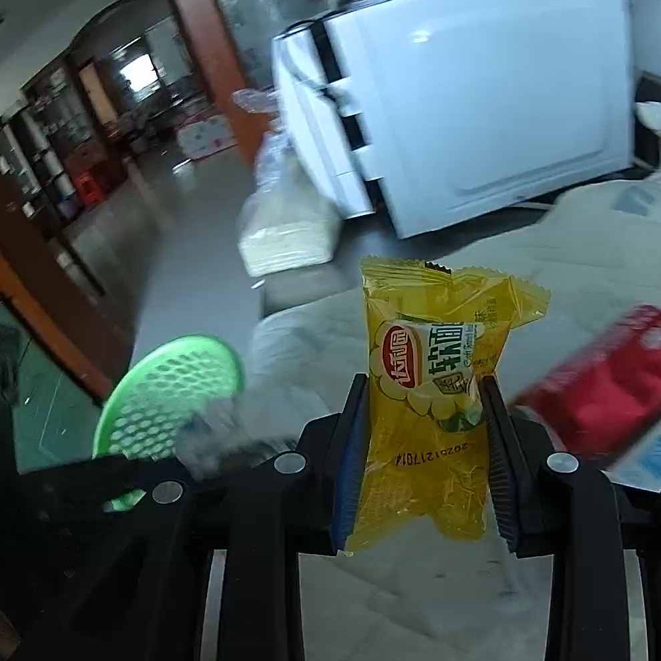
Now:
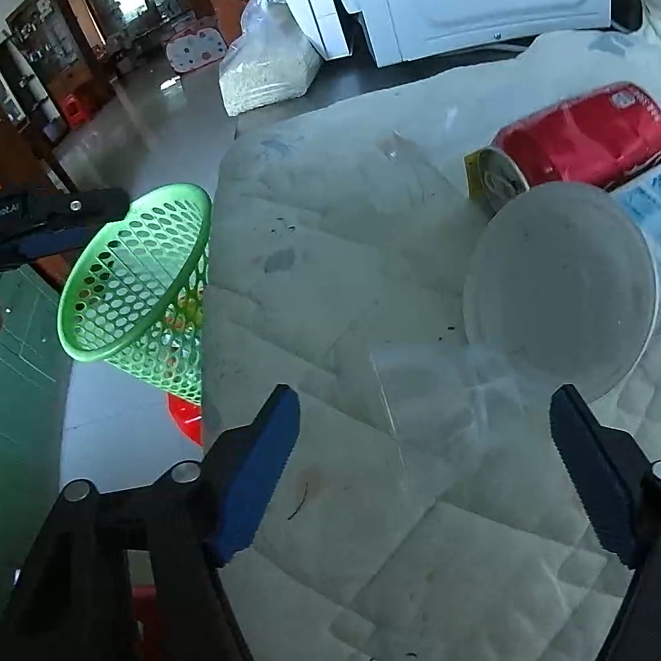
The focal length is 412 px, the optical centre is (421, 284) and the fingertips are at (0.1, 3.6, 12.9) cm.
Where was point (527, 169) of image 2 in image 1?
[560, 432]
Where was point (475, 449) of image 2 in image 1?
out of view
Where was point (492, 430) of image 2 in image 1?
[529, 656]
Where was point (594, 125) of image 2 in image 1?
[624, 375]
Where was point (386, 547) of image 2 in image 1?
out of view
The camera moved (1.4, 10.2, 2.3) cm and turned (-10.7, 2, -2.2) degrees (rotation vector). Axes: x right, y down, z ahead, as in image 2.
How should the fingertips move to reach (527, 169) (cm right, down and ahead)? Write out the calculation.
In image 1: (560, 432)
Lens distortion: too large to triangulate
Depth by eye ≈ 19.0 cm
Right of the camera ≈ 5.2 cm
Down from the camera ≈ -5.6 cm
Offset = (right, down, depth) - fingertips = (5.2, -5.6, 19.0) - (0.1, 3.6, 12.9) = (5.1, -9.2, 6.1) cm
Would closing now pinch that exact spot? no
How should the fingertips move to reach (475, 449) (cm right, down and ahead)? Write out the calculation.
In image 1: out of view, so can't triangulate
Depth by eye ≈ 16.7 cm
Right of the camera ≈ 2.3 cm
Down from the camera ≈ 7.1 cm
Offset = (right, down, depth) - fingertips = (2.3, 7.1, 16.7) - (0.1, 3.6, 12.9) = (2.2, 3.5, 3.8) cm
Would closing now pinch that exact spot? no
